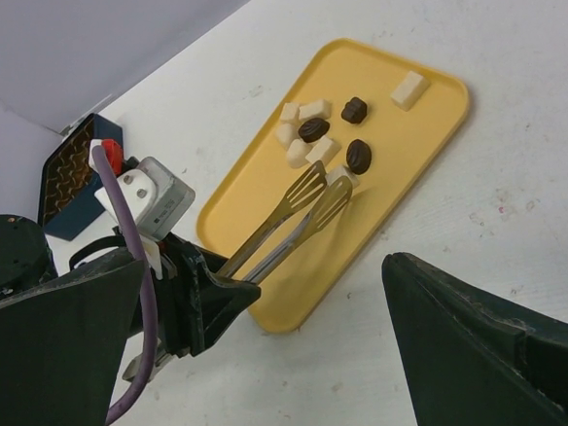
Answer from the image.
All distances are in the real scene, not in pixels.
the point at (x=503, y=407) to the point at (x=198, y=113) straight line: 0.642 m
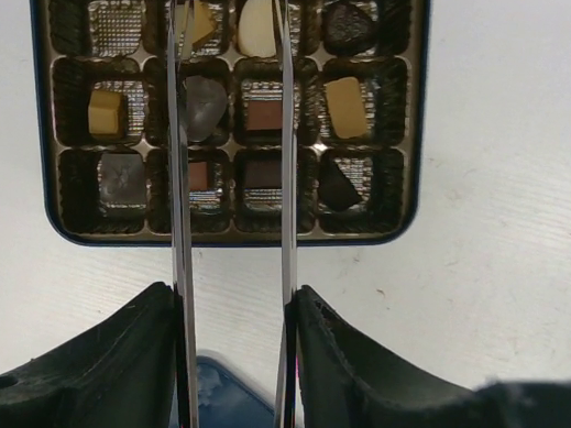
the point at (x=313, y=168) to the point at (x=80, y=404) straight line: 0.194 m
